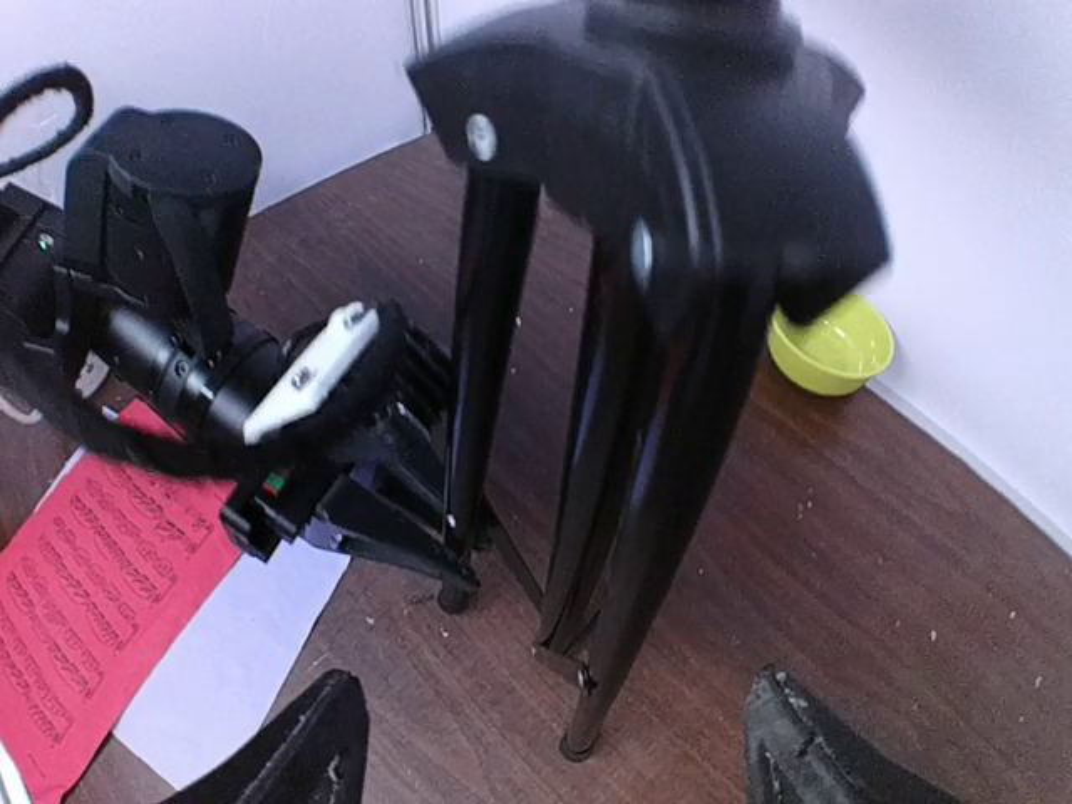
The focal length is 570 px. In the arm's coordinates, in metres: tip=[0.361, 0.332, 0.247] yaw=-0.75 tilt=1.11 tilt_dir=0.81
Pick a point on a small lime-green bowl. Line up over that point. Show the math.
Small lime-green bowl: pixel (813, 367)
Spot straight below the gripper: (545, 768)
Error right in the image ≈ 0.204 m
Error up in the image ≈ 0.255 m
Image right, in the arm's axes = (cos(yaw), sin(yaw)) = (cos(-0.75), sin(-0.75)) = (0.732, -0.682)
Image up, in the arm's axes = (-sin(yaw), cos(yaw)) = (0.682, 0.732)
Move = error right × image right + error up × image up = 0.204 × (0.732, -0.682) + 0.255 × (0.682, 0.732) = (0.323, 0.048) m
Target = tip + move = (0.361, 0.332) + (0.323, 0.048) = (0.684, 0.380) m
Distance to move = √(0.323² + 0.048²) = 0.327 m
Lined up to begin with (within 0.02 m)? 0.327 ≥ 0.02, so no
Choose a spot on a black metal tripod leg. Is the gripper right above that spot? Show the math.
Black metal tripod leg: pixel (496, 283)
Spot straight below the gripper: (545, 768)
Error right in the image ≈ -0.010 m
Error up in the image ≈ 0.070 m
Image right, in the arm's axes = (cos(yaw), sin(yaw)) = (cos(-0.75), sin(-0.75)) = (0.732, -0.682)
Image up, in the arm's axes = (-sin(yaw), cos(yaw)) = (0.682, 0.732)
Move = error right × image right + error up × image up = -0.010 × (0.732, -0.682) + 0.070 × (0.682, 0.732) = (0.040, 0.058) m
Target = tip + move = (0.361, 0.332) + (0.040, 0.058) = (0.401, 0.390) m
Distance to move = √(0.040² + 0.058²) = 0.070 m
Lined up (within 0.02 m)? 0.070 ≥ 0.02, so no
